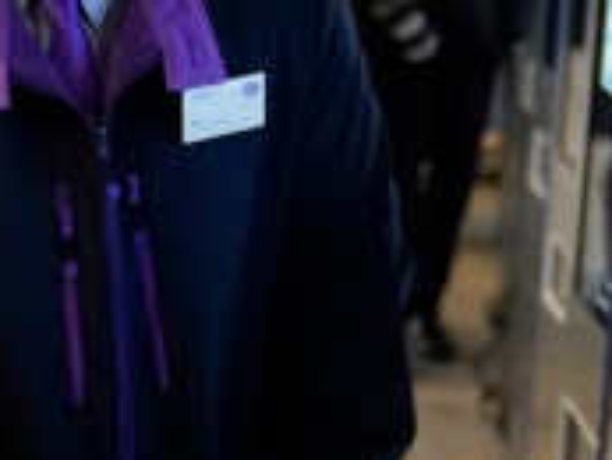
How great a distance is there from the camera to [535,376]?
8.49 feet

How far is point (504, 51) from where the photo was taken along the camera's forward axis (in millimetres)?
5430

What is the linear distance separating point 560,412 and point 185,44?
79cm

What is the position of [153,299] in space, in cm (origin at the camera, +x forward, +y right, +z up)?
(179, -13, -6)

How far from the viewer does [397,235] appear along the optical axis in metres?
2.05

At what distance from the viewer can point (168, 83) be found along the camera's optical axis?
176 centimetres

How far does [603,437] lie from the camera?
200 centimetres

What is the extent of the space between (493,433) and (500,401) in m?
0.08

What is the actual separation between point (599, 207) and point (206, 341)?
22.4 inches

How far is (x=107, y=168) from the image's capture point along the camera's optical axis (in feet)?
5.76

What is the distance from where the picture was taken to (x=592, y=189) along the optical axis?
7.39 feet

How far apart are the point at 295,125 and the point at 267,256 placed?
0.12 m

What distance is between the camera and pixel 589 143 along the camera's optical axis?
2266 millimetres

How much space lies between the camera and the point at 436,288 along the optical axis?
525cm

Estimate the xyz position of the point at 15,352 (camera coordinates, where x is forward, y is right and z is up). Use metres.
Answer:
(1.76, -0.24, -0.10)

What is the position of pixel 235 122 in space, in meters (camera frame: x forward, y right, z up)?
(1.82, -0.06, 0.09)
